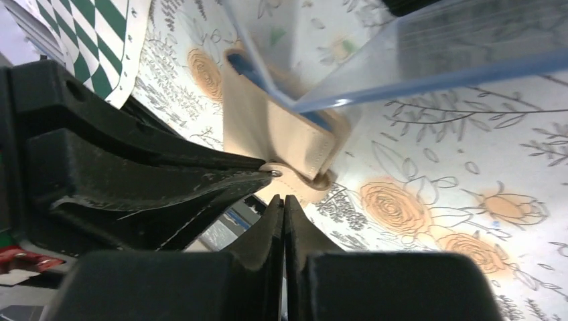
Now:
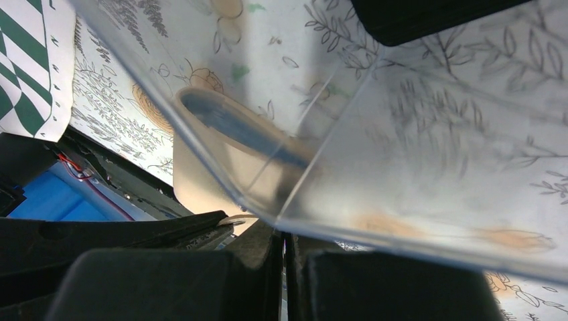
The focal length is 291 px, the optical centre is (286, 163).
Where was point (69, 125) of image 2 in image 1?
[131, 95]
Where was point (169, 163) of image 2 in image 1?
[209, 131]
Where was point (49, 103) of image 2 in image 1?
[119, 73]
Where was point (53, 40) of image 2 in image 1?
[133, 12]
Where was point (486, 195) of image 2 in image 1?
[482, 155]
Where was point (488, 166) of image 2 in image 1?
[482, 122]
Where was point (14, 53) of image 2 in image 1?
[100, 26]
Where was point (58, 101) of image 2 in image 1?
[126, 71]
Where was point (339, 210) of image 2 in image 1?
[351, 176]
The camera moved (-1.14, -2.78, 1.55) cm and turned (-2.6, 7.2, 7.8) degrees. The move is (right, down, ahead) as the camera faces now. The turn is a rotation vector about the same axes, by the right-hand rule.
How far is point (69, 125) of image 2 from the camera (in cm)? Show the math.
Same point in image 1: (131, 95)
Lens distortion: small
Without the rotation = (131, 95) rotated by (2.6, -7.2, -7.8) degrees = (69, 101)
Disparity in y = 101 − 125 = -24 px
Pixels from centre = 101 − 163 = -62 px
Depth = (focal length × move down − pixels from centre × move ahead) ÷ disparity = (291 × (-2.78) − (-62) × 1.55) ÷ (-24) = (-808.98 − (-96.1)) ÷ (-24) = -712.88 ÷ (-24) = 29.7 cm
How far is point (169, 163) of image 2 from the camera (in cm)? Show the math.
Same point in image 1: (209, 131)
Lens distortion: small
Without the rotation = (209, 131) rotated by (2.6, -7.2, -7.8) degrees = (163, 130)
Disparity in y = 130 − 163 = -33 px
Pixels from centre = 130 − 163 = -33 px
Depth = (focal length × move down − pixels from centre × move ahead) ÷ disparity = (291 × (-2.78) − (-33) × 1.55) ÷ (-33) = (-808.98 − (-51.15)) ÷ (-33) = -757.83 ÷ (-33) = 23.0 cm
